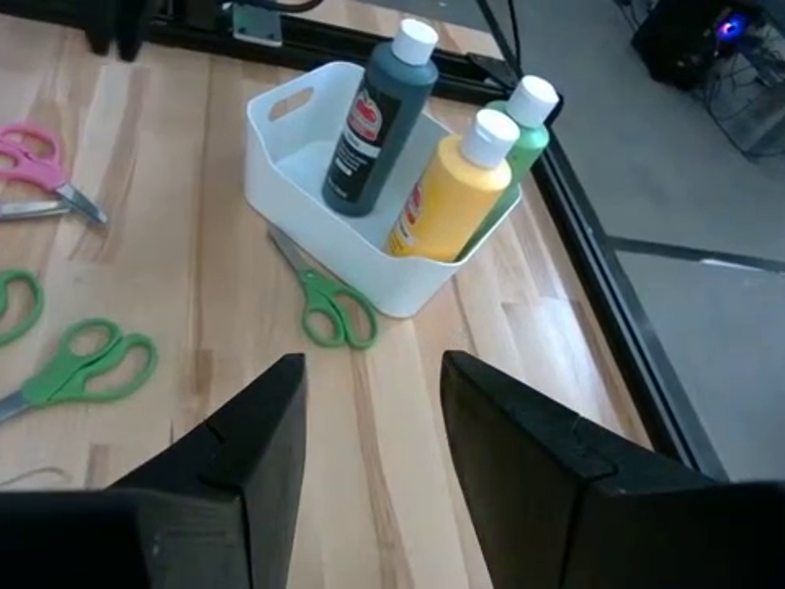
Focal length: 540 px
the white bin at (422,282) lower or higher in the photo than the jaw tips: higher
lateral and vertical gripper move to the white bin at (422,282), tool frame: right: 2.0 inches, down: 2.6 inches
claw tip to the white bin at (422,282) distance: 10.6 inches
